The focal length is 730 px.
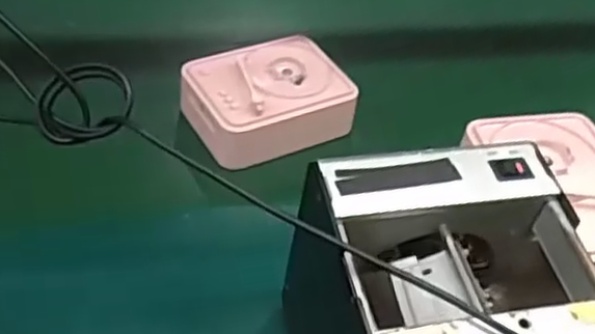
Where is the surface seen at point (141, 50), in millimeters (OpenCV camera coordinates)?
(-147, -110, 690)

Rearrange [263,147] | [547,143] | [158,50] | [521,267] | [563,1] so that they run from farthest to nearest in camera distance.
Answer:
[563,1], [158,50], [263,147], [547,143], [521,267]

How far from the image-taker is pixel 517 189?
374 millimetres

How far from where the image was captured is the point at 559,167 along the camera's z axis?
0.478m

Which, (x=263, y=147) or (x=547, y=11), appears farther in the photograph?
(x=547, y=11)

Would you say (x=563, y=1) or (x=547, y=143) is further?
(x=563, y=1)

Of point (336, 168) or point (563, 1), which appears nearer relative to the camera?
point (336, 168)

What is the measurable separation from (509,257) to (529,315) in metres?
0.109

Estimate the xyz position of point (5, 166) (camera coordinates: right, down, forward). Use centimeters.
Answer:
(-22.4, 0.0, 55.6)

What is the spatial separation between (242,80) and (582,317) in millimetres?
345

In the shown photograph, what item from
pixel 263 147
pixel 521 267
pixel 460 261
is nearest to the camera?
pixel 460 261

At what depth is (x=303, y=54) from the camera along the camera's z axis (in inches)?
24.72

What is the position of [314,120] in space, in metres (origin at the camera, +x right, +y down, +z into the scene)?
(0.013, -0.037, 0.587)

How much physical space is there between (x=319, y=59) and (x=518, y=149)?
0.270 m

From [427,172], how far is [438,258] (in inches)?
1.74

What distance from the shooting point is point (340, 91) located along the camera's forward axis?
0.601m

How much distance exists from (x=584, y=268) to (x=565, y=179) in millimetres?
124

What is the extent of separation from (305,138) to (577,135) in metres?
0.204

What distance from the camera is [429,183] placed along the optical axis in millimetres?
370

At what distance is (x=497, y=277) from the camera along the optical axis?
16.90 inches

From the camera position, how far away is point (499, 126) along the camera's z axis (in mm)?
496

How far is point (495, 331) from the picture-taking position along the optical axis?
31.5 centimetres

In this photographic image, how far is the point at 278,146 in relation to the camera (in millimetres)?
575
